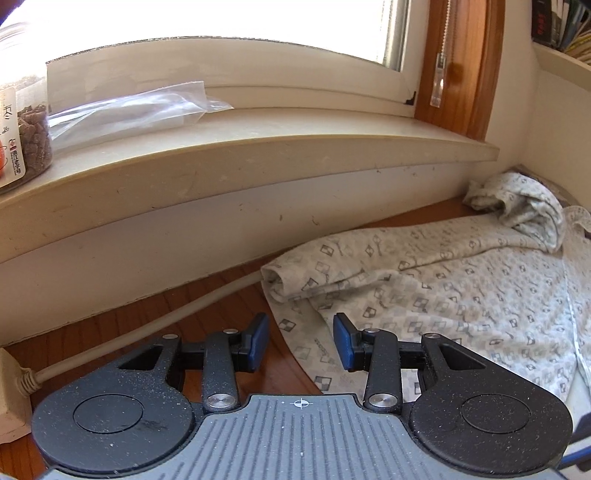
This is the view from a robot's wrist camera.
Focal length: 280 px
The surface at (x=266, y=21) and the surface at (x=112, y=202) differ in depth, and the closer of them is the surface at (x=112, y=202).
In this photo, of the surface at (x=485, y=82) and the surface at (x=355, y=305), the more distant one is the surface at (x=485, y=82).
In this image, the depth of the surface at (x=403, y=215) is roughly 325 millimetres.
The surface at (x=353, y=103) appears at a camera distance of 310 millimetres.
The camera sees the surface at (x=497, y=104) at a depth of 400 millimetres.
